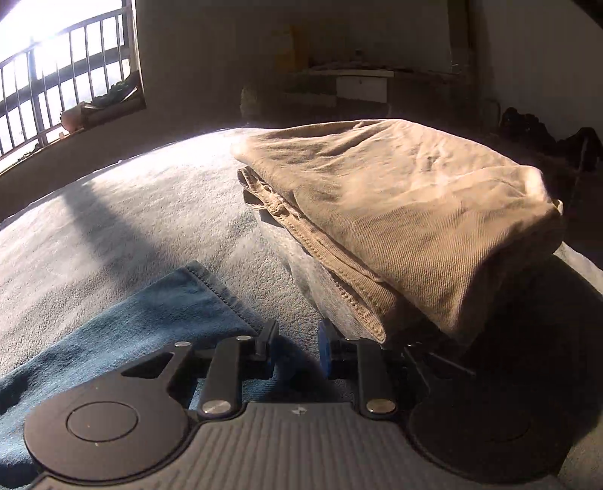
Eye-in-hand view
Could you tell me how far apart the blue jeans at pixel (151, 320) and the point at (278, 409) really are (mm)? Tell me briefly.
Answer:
Close to 157 millimeters.
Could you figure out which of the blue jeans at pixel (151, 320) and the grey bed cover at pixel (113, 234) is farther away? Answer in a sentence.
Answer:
The more distant is the grey bed cover.
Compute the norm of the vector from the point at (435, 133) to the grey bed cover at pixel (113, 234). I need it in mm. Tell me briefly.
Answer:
roughly 400 millimeters
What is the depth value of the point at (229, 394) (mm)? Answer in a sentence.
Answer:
I'd say 61 millimeters.
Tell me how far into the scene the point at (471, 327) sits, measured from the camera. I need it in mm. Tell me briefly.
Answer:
Maybe 92 millimeters.
